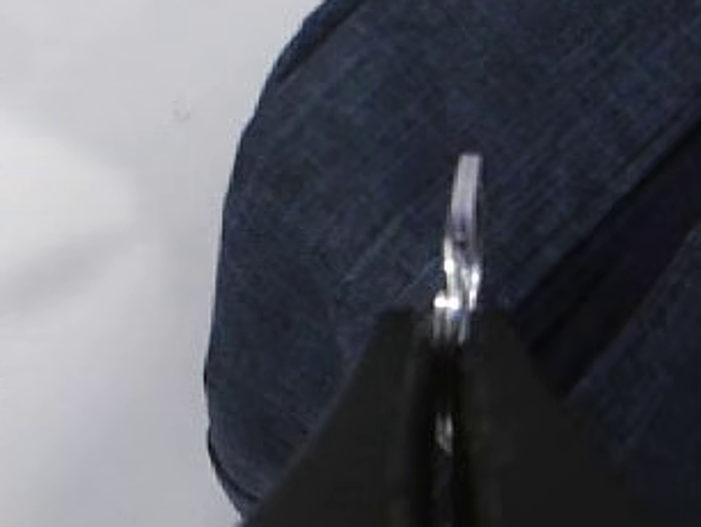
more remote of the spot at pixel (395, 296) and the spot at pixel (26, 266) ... spot at pixel (26, 266)
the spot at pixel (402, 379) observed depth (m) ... 0.10
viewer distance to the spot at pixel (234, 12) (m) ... 0.45
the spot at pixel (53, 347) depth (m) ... 0.38
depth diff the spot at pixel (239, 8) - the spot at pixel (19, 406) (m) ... 0.08
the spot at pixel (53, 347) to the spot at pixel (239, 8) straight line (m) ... 0.16
